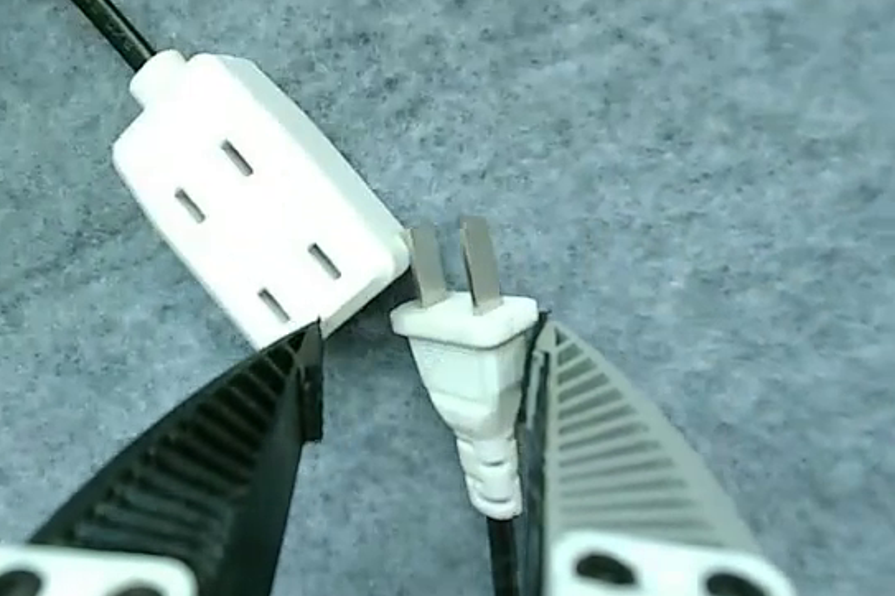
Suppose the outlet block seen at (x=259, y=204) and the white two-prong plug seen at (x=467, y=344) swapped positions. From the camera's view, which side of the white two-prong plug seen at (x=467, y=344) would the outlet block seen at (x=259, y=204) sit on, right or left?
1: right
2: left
1

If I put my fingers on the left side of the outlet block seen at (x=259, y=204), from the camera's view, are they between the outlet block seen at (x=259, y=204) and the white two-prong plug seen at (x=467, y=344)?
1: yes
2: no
2

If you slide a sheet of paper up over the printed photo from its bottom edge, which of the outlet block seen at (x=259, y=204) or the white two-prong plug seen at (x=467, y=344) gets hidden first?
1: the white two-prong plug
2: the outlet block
1

